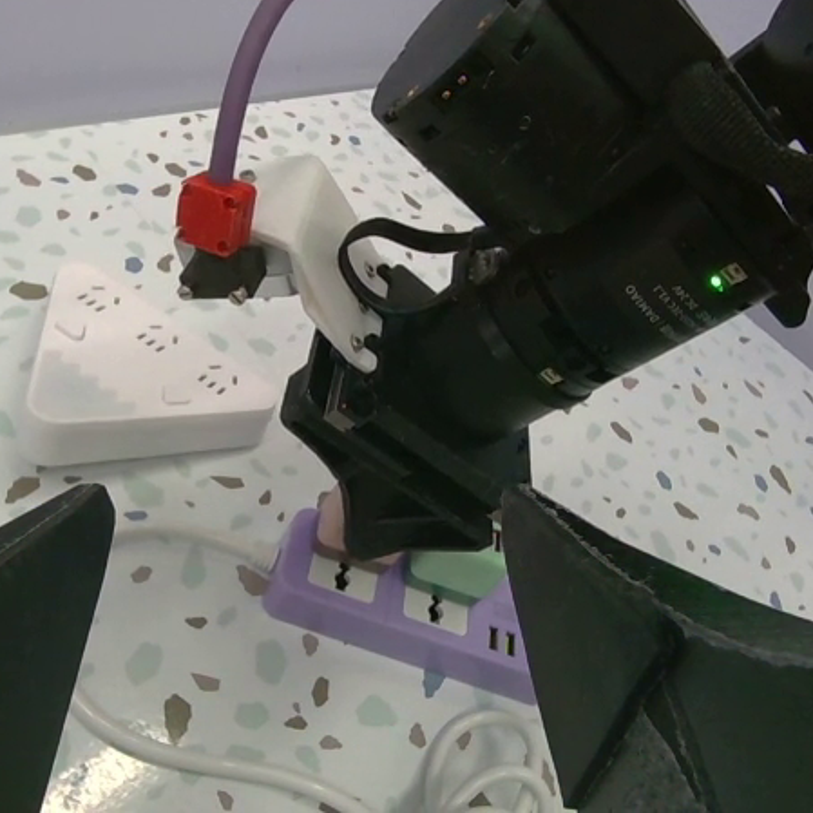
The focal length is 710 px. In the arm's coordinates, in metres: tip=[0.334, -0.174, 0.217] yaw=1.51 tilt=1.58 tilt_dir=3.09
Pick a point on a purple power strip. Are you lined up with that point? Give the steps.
Purple power strip: at (473, 658)
Where the gripper would land, going straight down: (174, 757)
Gap right in the picture ≈ 0.132 m
Gap up in the picture ≈ 0.048 m
Picture right, in the arm's axes = (cos(yaw), sin(yaw)) = (cos(1.51), sin(1.51)) = (0.061, 0.998)
Picture up, in the arm's axes = (-sin(yaw), cos(yaw)) = (-0.998, 0.061)
Move = gap right × picture right + gap up × picture up = 0.132 × (0.061, 0.998) + 0.048 × (-0.998, 0.061) = (-0.040, 0.135) m
New position = tip + move = (0.334, -0.174) + (-0.040, 0.135) = (0.294, -0.039) m
Length of the move = √((-0.040)² + 0.135²) = 0.141 m
Lined up (within 0.02 m)? 0.141 ≥ 0.02, so no
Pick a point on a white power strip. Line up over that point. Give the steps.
White power strip: at (127, 386)
Where the gripper would land, going straight down: (174, 757)
Gap right in the picture ≈ -0.054 m
Gap up in the picture ≈ 0.157 m
Picture right, in the arm's axes = (cos(yaw), sin(yaw)) = (cos(1.51), sin(1.51)) = (0.061, 0.998)
Picture up, in the arm's axes = (-sin(yaw), cos(yaw)) = (-0.998, 0.061)
Move = gap right × picture right + gap up × picture up = -0.054 × (0.061, 0.998) + 0.157 × (-0.998, 0.061) = (-0.160, -0.044) m
New position = tip + move = (0.334, -0.174) + (-0.160, -0.044) = (0.174, -0.218) m
Length of the move = √((-0.160)² + (-0.044)²) = 0.166 m
Lined up before moving (within 0.02 m)? 0.166 ≥ 0.02, so no
